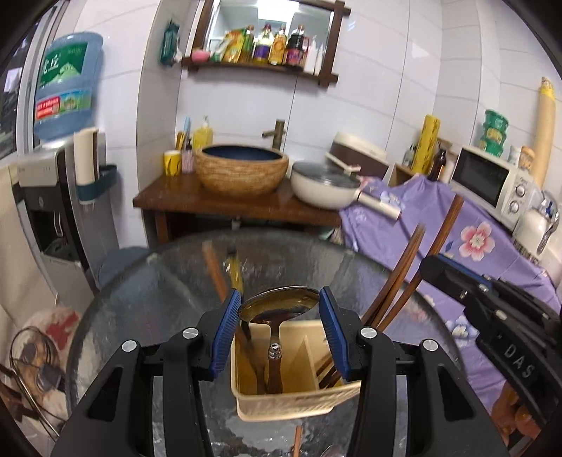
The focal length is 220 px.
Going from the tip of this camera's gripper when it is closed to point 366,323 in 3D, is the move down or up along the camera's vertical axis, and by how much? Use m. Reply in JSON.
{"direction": "down", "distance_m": 0.053}

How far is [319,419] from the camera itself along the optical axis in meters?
0.217

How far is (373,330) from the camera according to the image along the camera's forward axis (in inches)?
2.96

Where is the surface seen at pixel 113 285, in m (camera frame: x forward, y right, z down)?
(0.338, -0.344, 0.102)

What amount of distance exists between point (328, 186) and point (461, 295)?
2.224ft

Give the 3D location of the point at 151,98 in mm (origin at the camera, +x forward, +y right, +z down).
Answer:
(607, -511, -542)

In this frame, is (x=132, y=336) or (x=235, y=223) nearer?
(x=132, y=336)

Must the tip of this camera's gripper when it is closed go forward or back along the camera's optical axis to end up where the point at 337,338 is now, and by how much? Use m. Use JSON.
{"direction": "back", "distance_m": 0.051}

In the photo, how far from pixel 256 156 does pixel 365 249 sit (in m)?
0.645

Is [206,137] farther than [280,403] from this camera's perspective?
Yes

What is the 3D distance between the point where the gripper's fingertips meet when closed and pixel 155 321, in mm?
302

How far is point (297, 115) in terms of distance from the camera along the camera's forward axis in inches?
38.57

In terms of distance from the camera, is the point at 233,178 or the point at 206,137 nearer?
the point at 233,178

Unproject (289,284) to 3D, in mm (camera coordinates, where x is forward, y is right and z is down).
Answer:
(452, 18, 102)

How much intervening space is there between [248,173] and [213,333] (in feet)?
2.209

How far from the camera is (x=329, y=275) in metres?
0.497

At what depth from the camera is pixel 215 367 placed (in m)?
0.066

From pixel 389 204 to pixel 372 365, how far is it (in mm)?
794

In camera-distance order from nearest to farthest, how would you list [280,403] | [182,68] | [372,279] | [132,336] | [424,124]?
[280,403] < [132,336] < [372,279] < [182,68] < [424,124]

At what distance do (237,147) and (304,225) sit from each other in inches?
20.36

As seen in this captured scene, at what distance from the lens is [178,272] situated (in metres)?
0.418

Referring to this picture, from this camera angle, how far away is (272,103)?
935 millimetres

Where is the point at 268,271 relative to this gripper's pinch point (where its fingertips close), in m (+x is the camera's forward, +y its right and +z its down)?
(0.347, -0.028, 0.043)

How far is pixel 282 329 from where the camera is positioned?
187 mm

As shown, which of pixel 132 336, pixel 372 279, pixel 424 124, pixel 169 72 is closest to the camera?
pixel 132 336

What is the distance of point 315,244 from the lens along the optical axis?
607 millimetres

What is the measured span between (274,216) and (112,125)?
73.5 cm
